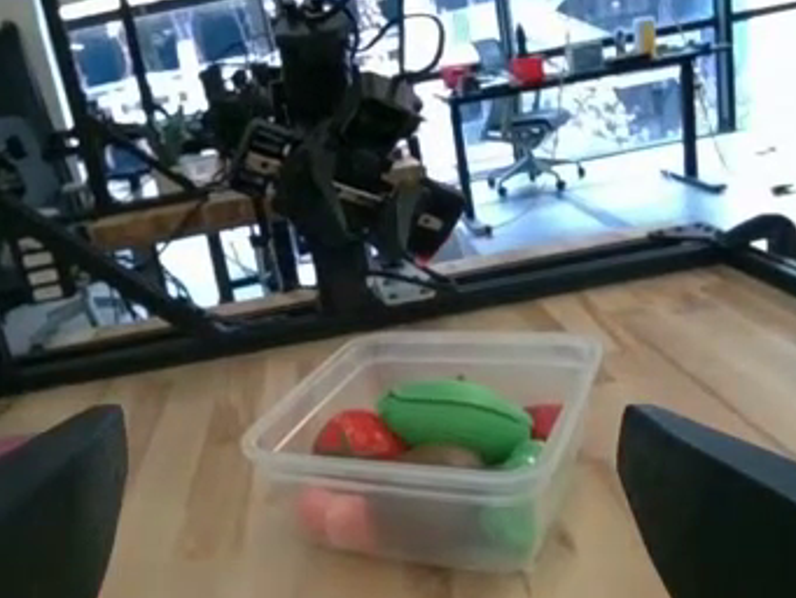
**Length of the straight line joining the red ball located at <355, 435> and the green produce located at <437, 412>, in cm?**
4.9 centimeters

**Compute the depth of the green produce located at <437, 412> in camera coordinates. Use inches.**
17.1 inches

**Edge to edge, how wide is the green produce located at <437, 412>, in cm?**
3.8 centimeters

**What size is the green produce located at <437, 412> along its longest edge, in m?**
0.087 meters

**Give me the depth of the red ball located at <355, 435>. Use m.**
0.443 meters

